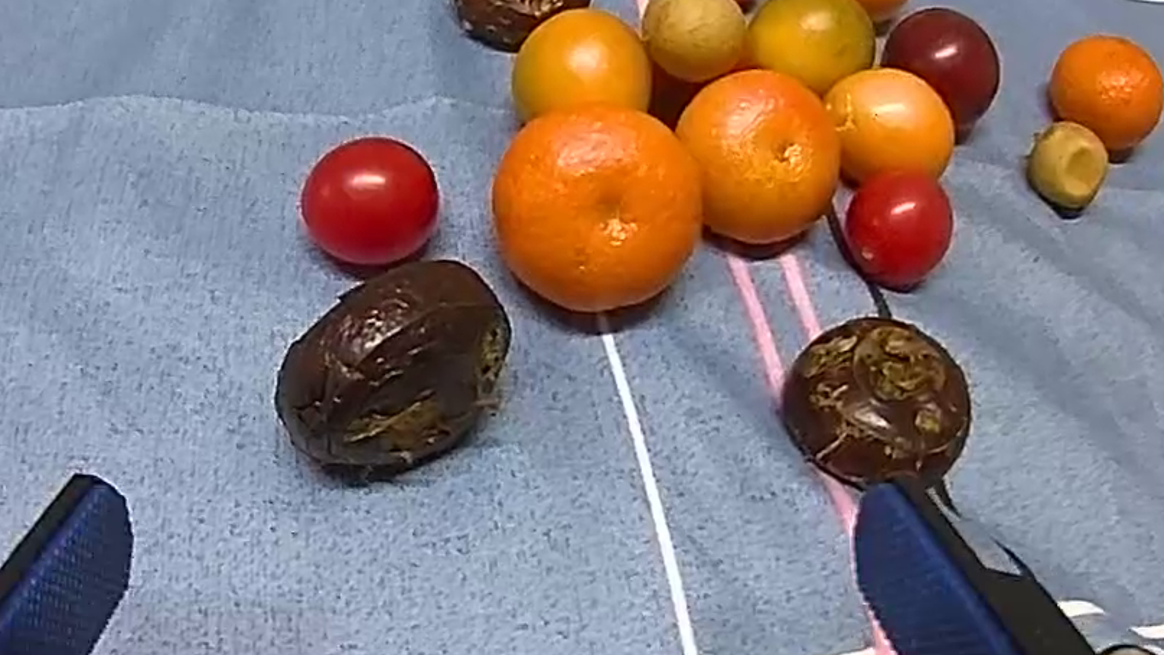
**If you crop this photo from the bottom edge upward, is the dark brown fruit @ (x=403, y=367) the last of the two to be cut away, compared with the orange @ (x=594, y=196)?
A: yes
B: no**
B

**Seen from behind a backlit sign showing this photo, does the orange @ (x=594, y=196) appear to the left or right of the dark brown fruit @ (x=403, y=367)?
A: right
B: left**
B

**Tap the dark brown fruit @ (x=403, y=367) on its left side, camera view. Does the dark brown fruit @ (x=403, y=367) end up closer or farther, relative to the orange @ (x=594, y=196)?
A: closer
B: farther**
A

